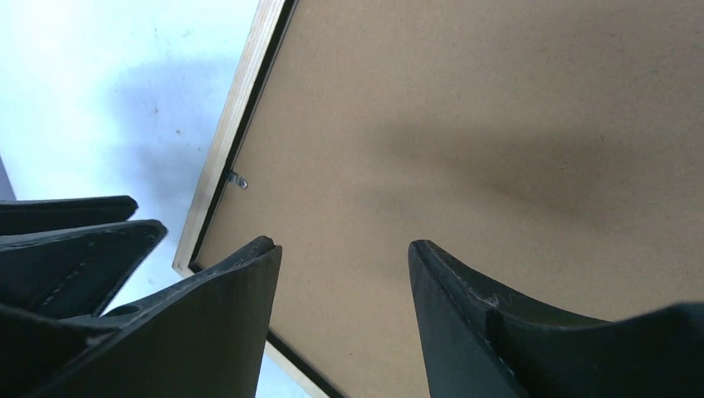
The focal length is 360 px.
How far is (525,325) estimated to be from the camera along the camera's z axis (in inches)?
2.15

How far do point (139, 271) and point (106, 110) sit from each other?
163 millimetres

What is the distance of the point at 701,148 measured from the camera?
14.7 cm

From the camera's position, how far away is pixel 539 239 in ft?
0.610

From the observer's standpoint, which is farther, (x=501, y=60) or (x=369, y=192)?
(x=369, y=192)

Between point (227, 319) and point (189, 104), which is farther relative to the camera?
point (189, 104)

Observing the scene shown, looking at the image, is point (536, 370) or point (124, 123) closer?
point (536, 370)

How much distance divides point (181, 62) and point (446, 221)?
0.211m

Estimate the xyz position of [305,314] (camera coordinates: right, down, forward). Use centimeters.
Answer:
(-3.4, 9.1, 28.1)

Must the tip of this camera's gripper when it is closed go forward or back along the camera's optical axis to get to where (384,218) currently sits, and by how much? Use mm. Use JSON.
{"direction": "forward", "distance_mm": 73}

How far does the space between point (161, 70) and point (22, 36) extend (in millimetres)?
178

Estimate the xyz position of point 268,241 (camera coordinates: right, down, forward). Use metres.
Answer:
(-0.030, 0.016, 0.136)

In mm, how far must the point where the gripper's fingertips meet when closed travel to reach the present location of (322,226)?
98

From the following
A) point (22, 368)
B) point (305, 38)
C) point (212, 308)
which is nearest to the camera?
point (22, 368)

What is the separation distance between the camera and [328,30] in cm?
19.9

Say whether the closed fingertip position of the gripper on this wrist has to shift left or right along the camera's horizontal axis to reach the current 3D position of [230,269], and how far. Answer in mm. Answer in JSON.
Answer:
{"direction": "left", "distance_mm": 31}

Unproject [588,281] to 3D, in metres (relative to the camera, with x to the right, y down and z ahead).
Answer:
(0.122, 0.042, 0.182)

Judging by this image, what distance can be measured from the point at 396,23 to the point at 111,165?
29.1cm

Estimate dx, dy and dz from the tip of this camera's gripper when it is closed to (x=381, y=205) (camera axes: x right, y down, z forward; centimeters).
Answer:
(2.3, -1.4, 7.1)

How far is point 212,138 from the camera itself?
0.265 metres

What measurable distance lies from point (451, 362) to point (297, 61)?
18.3cm

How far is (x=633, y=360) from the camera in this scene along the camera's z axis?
0.123 ft

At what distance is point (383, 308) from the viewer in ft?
0.807

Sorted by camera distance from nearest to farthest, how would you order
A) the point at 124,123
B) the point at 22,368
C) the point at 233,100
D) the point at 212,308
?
the point at 22,368 → the point at 212,308 → the point at 233,100 → the point at 124,123

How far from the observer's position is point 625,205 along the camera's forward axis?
0.164m

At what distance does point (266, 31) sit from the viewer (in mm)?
212

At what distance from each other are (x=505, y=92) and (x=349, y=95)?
8.3cm
